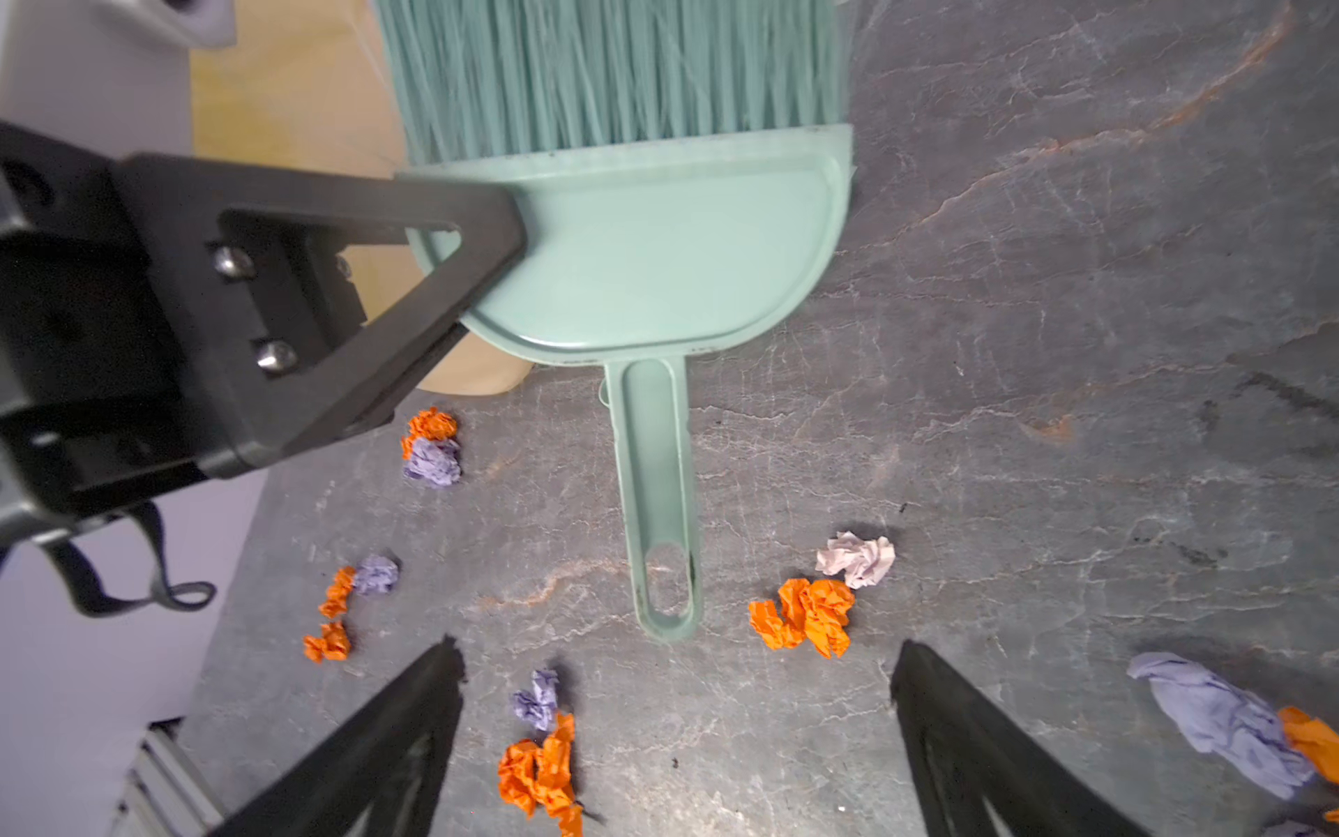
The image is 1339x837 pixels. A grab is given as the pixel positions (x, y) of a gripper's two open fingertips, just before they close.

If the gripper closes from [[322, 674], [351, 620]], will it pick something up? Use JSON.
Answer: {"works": true}

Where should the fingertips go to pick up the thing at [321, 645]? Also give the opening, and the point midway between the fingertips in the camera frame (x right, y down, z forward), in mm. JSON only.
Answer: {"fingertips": [[321, 673], [351, 617]], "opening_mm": 55, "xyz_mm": [-313, 208, 430]}

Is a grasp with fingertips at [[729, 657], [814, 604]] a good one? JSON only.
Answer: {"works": false, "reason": "finger_hits_object"}

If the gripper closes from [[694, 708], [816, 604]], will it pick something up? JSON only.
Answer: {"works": false, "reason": "finger_hits_object"}

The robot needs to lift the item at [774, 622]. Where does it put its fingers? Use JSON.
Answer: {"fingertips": [[763, 645], [890, 528]]}

